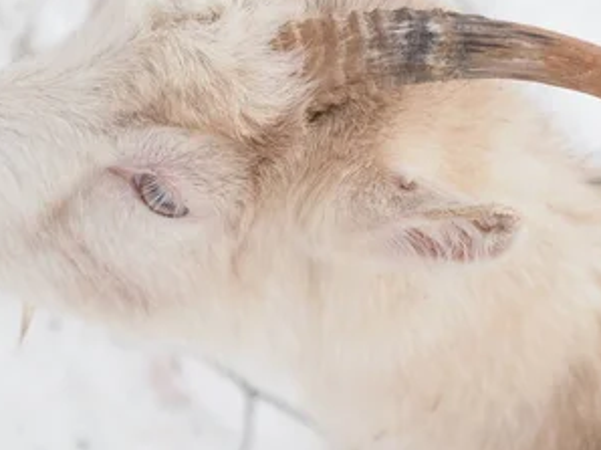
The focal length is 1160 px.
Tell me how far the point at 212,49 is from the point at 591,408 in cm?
101

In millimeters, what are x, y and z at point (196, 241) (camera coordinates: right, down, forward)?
(-190, 29, 2127)

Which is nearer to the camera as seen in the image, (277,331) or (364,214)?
(364,214)

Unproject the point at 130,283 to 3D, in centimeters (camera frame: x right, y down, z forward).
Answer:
(-32, 11, 222)

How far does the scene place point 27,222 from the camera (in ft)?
7.06

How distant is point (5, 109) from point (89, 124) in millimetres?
169

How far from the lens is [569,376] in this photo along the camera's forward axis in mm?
2250

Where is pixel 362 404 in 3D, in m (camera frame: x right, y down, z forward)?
(0.12, 0.36, 2.34)

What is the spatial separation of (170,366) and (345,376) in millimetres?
1585

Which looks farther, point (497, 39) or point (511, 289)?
point (511, 289)

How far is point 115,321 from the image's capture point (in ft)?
7.55

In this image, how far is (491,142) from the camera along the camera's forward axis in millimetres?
2053

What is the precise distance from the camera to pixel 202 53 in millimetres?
1982

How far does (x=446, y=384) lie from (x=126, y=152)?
0.75 m

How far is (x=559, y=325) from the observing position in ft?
7.14

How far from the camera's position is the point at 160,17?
2.05m

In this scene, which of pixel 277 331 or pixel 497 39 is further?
pixel 277 331

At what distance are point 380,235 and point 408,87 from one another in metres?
0.26

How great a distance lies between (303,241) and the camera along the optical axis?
2033 millimetres

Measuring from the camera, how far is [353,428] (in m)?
2.43

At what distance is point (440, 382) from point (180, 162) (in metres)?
0.67
